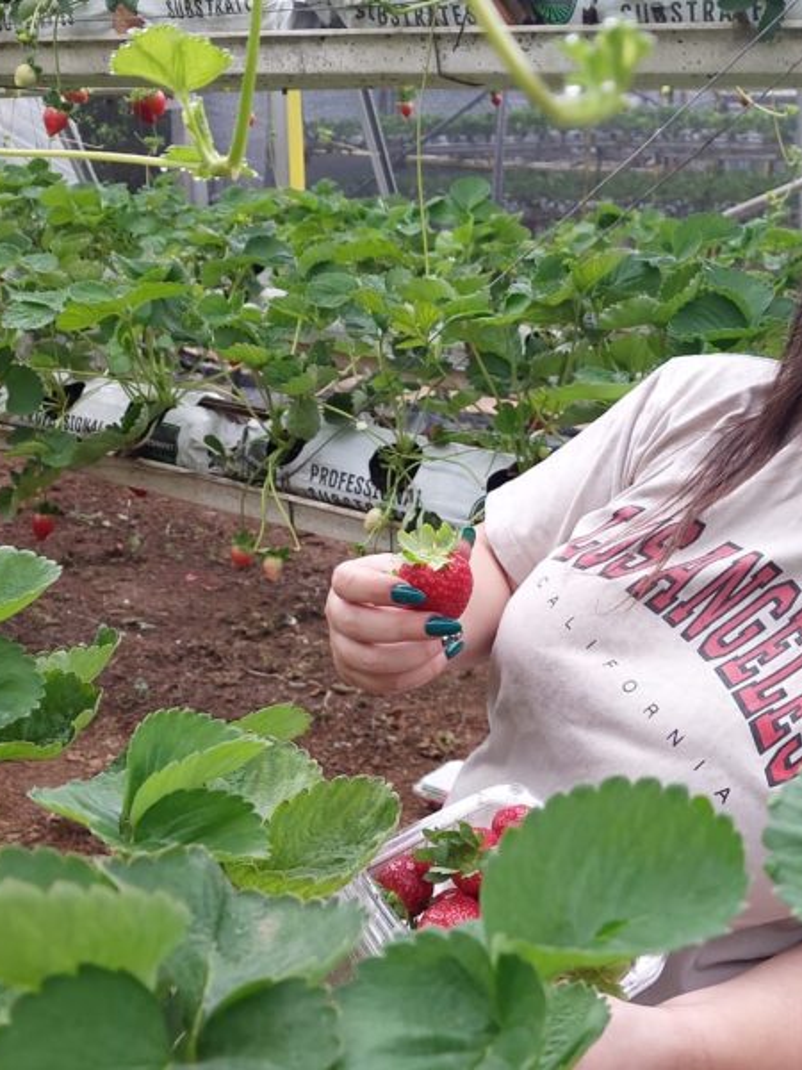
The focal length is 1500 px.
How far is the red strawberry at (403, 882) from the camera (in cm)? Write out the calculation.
Endpoints: (384, 861), (426, 909)
Physical span ~ 4.0 cm
Span in the image = sqrt((426 - 384)**2 + (909 - 861)**2) = 64 px
Depth = focal length * physical span / span in the image = 1500 * 4.0 / 64 = 93.8 cm
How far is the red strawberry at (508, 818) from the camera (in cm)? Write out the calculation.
Endpoints: (491, 831), (529, 806)
Physical span ~ 2.9 cm
Span in the image = sqrt((529 - 491)**2 + (831 - 806)**2) = 45 px
Depth = focal length * physical span / span in the image = 1500 * 2.9 / 45 = 96.7 cm
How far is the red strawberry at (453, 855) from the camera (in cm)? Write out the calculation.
Endpoints: (412, 854), (481, 875)
Physical span ~ 4.4 cm
Span in the image = sqrt((481 - 412)**2 + (875 - 854)**2) = 72 px
Depth = focal length * physical span / span in the image = 1500 * 4.4 / 72 = 91.7 cm
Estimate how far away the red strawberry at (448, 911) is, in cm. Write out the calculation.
Endpoints: (416, 921), (478, 900)
Physical span ~ 3.7 cm
Span in the image = sqrt((478 - 416)**2 + (921 - 900)**2) = 65 px
Depth = focal length * physical span / span in the image = 1500 * 3.7 / 65 = 85.4 cm
